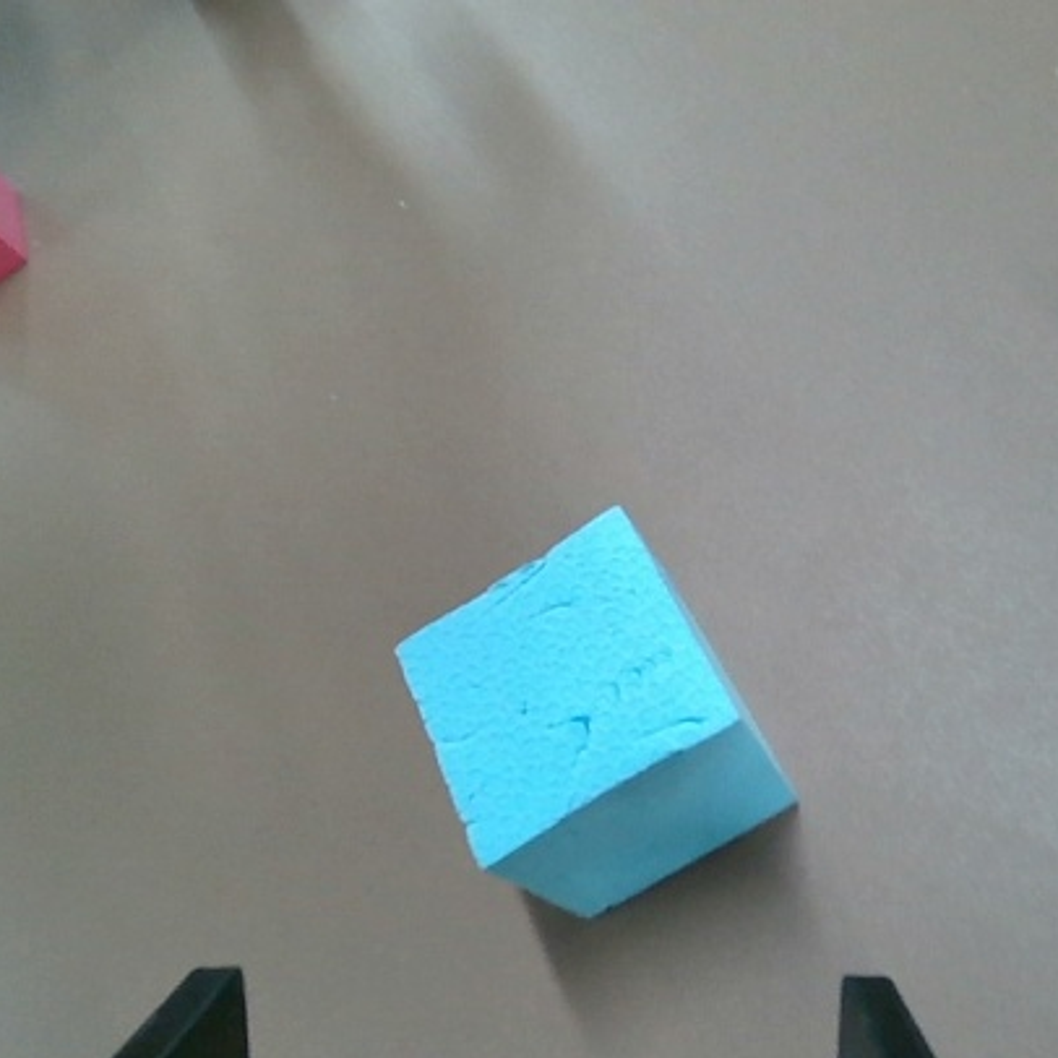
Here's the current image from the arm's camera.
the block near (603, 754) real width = 2.4 in
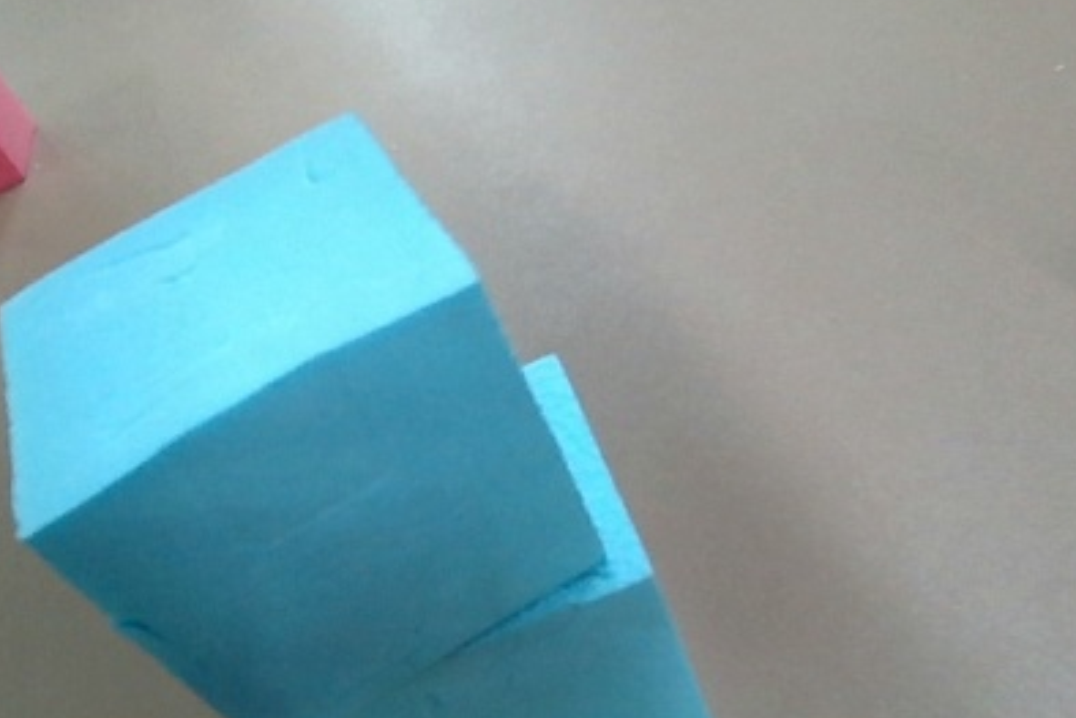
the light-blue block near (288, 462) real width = 2.4 in
